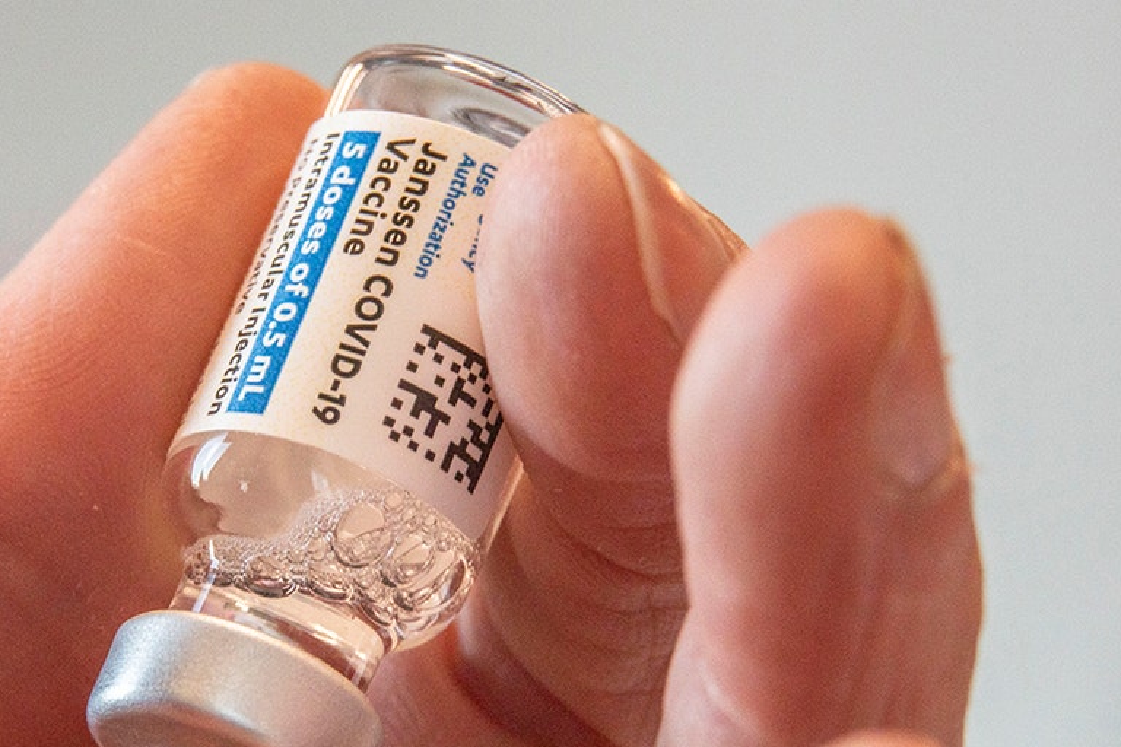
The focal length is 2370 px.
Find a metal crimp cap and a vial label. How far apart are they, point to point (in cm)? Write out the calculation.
Metal crimp cap: at (235, 722), depth: about 10.4 cm
Vial label: at (372, 314), depth: about 10.8 cm
Offset across the image: about 1.9 cm
Depth offset = 10.8 - 10.4 = 0.4 cm
Distance = sqrt(offset across the image^2 + depth offset^2) = sqrt(1.9^2 + 0.4^2) = 1.9 cm
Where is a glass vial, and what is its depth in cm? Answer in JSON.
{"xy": [332, 453], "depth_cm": 10.7}
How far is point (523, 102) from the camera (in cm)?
12.1
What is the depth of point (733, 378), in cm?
8.8
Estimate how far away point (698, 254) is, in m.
0.105
